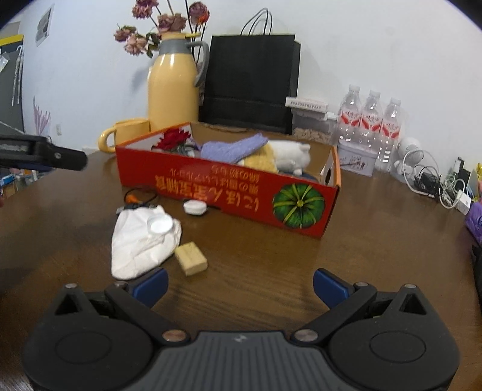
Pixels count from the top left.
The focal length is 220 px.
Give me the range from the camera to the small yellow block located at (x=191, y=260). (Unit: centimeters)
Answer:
around 20cm
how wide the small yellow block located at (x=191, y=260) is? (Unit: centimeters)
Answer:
around 2cm
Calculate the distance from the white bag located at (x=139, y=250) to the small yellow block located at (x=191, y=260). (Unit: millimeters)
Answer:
around 55mm
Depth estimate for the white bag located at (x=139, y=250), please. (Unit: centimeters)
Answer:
around 20cm
